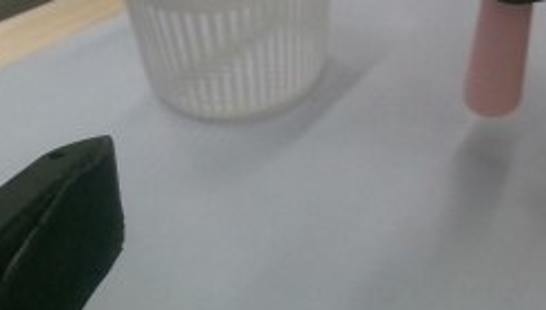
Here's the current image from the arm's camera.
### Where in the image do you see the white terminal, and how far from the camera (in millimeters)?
not in view

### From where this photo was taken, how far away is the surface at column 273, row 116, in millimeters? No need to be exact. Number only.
303

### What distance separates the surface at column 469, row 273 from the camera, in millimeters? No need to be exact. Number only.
225

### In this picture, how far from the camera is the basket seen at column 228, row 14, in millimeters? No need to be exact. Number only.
235

